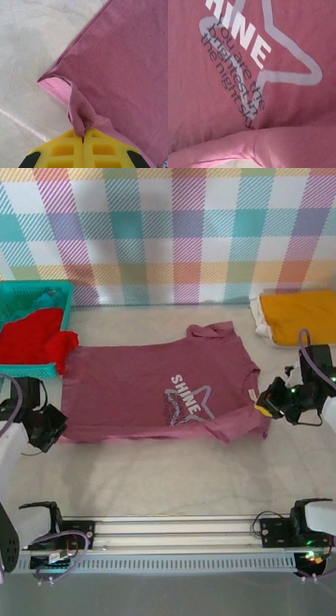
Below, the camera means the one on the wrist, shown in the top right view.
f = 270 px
Estimate the distance between the camera and the spot at pixel (194, 118).

approx. 458 millimetres

In terms of distance from the camera, does the spot at pixel (212, 71) exceed the maroon t-shirt at pixel (305, 37)?

yep

Give the depth of the spot at pixel (168, 157) relative to the camera.

approx. 470 millimetres

Order the spot at pixel (216, 159) and the spot at pixel (272, 27) by distance to the camera: which is closest?

the spot at pixel (272, 27)

Check whether the distance from the camera to the spot at pixel (178, 5) is below 300 millimetres.

nope

how far away is the spot at pixel (217, 17) from the camera in this shot

approx. 336 millimetres

